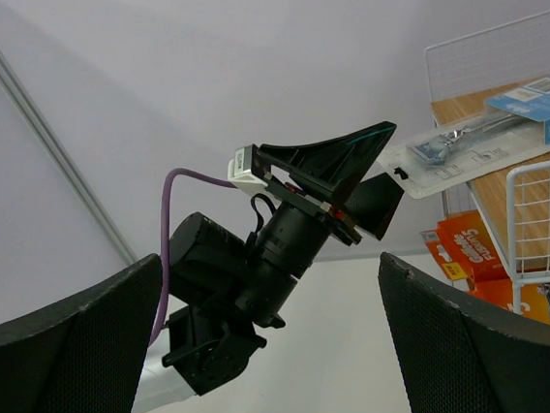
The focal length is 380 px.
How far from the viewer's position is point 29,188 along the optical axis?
3.094 ft

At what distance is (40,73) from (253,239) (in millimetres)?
842

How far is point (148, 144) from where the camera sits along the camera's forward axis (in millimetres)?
927

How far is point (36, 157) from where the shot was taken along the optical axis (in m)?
0.97

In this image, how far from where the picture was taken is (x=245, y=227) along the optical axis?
993mm

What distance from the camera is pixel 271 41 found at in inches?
27.92

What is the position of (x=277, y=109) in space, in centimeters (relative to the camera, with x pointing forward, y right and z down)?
(78.3, 0.5, -20.0)

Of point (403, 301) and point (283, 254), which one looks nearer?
point (403, 301)

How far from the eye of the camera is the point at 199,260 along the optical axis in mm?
305

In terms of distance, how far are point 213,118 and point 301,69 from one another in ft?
0.75

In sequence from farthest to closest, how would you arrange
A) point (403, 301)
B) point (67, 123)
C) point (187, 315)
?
point (67, 123), point (187, 315), point (403, 301)

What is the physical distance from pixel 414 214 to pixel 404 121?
0.715 ft

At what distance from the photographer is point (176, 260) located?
305mm

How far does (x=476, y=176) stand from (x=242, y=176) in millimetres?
209

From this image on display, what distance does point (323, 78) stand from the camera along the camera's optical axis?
0.72 metres

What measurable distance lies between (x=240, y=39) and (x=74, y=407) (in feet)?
2.42

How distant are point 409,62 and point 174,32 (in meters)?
0.45

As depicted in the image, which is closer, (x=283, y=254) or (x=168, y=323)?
(x=283, y=254)

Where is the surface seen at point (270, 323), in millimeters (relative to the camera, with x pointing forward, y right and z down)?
(364, -4, 113)

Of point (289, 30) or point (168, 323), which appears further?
point (289, 30)

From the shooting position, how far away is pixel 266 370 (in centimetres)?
72.2

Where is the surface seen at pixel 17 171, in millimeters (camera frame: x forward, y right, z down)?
(924, -636, -87)

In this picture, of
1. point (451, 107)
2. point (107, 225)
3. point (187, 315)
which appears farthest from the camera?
point (107, 225)
